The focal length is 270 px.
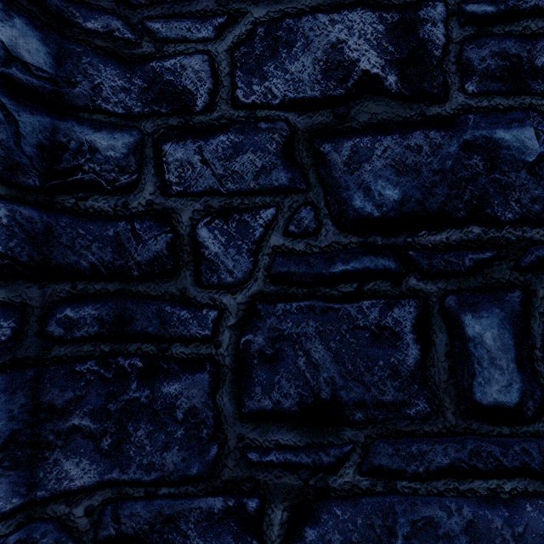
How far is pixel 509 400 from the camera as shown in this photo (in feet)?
3.83

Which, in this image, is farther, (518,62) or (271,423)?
(518,62)

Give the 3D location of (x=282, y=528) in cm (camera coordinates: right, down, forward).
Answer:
(4, 107, 113)

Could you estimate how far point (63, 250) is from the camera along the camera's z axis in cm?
120

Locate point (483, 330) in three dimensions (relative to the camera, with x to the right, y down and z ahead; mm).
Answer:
(937, 258, 1206)

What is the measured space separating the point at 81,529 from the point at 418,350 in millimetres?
1589

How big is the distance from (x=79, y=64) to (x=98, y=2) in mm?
375

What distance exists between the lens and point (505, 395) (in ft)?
3.84

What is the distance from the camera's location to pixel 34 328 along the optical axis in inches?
44.1

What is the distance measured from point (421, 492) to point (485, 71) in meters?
1.98

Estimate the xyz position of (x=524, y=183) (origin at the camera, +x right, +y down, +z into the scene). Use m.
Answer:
(1.19, -0.42, 1.28)

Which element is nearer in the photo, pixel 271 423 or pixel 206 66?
pixel 271 423

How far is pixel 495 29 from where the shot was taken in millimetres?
1381

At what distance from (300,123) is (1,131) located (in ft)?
4.12

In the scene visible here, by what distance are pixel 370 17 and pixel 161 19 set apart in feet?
3.60

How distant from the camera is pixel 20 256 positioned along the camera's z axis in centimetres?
110

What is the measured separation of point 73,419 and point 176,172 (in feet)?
3.88

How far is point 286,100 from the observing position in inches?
53.7

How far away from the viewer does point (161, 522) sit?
1.15 metres

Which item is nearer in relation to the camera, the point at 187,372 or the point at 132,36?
the point at 187,372

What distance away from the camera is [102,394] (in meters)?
1.19
